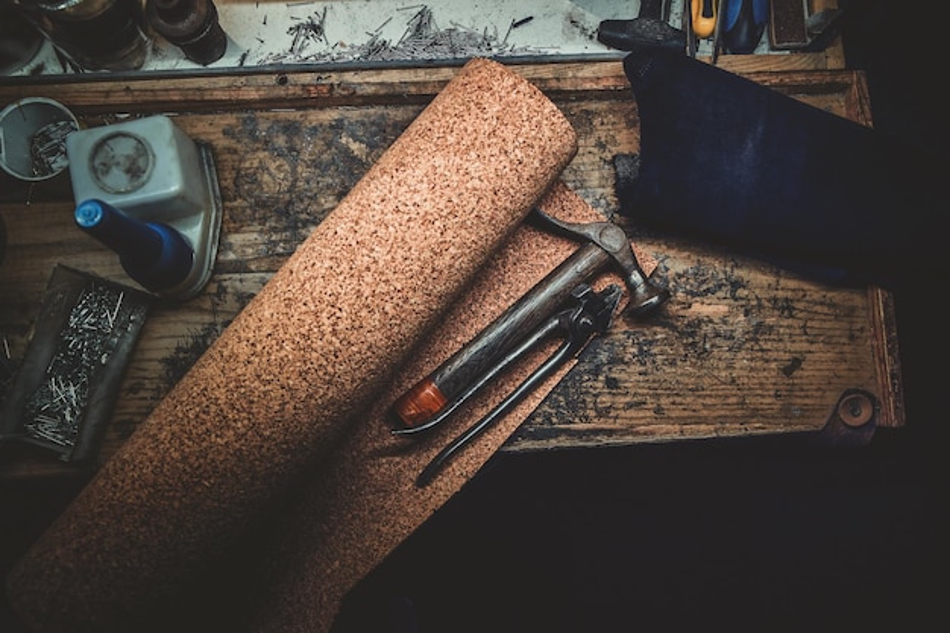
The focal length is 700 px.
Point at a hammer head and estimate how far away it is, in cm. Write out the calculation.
Position in the image: (618, 258)
Edge pixels: (534, 208), (662, 304)
Size in the image = sqrt((662 - 534)^2 + (304 - 208)^2) = 160 px
Real size ≈ 12.6 cm
Depth = focal length * real size / size in the image = 700 * 12.6 / 160 = 55.1 cm
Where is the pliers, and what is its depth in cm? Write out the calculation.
Position in the image: (574, 342)
Edge pixels: (416, 481), (619, 287)
Size in the image = sqrt((619 - 416)^2 + (481 - 287)^2) = 281 px
Real size ≈ 22.1 cm
Depth = focal length * real size / size in the image = 700 * 22.1 / 281 = 55.1 cm
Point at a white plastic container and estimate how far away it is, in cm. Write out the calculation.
Position in the image: (152, 182)
Edge pixels: (90, 128), (217, 242)
Size in the image = sqrt((217 - 90)^2 + (242 - 128)^2) = 171 px
Real size ≈ 12.6 cm
Depth = focal length * real size / size in the image = 700 * 12.6 / 171 = 51.6 cm
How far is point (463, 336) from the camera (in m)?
0.567
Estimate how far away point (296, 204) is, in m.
0.582
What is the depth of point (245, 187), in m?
0.582
